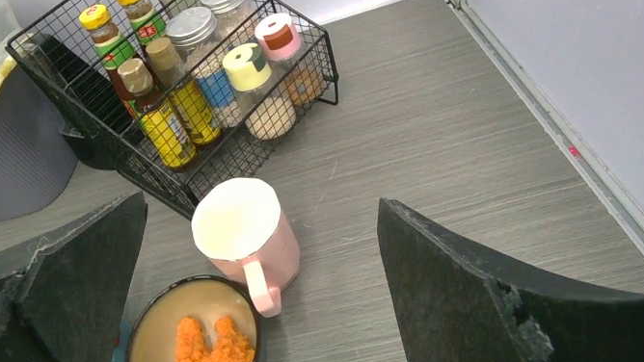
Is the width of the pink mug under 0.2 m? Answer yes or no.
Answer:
Yes.
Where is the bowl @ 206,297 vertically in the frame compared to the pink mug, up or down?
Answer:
Down.
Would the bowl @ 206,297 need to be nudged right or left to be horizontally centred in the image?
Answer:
Right.
